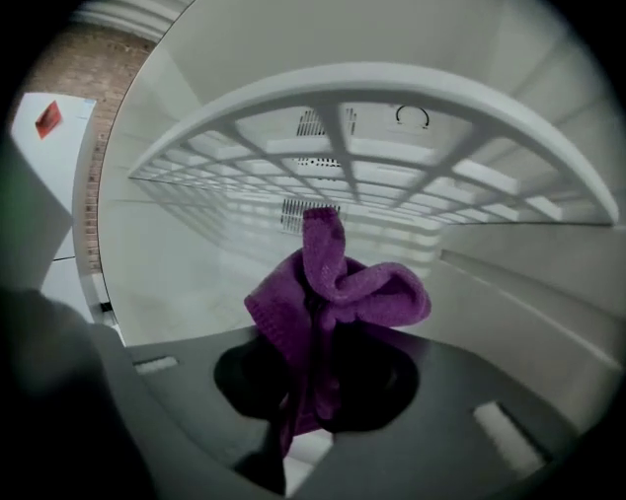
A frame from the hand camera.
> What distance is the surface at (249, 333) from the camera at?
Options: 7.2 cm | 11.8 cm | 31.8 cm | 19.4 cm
7.2 cm
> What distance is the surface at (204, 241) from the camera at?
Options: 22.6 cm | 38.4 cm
22.6 cm
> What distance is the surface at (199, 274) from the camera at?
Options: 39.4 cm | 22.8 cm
22.8 cm
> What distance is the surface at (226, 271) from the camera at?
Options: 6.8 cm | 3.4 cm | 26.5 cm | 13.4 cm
26.5 cm
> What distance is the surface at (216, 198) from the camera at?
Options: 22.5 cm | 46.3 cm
22.5 cm
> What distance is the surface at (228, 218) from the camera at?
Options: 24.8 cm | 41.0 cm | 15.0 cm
24.8 cm
